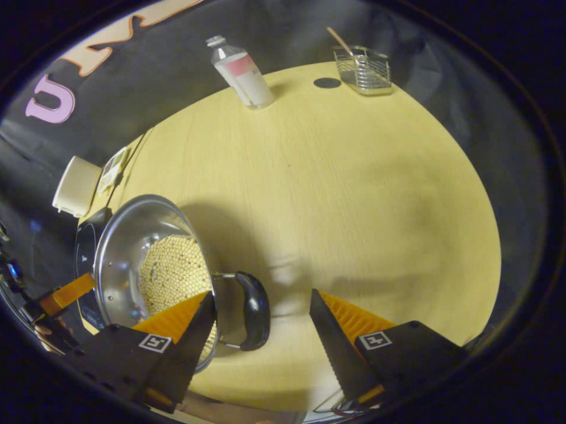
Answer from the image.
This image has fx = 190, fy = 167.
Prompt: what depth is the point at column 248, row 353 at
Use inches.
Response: 6.7

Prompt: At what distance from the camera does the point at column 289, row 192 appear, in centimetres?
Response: 23.3

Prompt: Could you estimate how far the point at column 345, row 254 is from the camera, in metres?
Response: 0.190

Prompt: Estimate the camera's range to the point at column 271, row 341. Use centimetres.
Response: 17.0

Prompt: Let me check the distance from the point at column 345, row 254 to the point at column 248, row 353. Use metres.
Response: 0.182

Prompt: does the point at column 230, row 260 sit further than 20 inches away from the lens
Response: No.

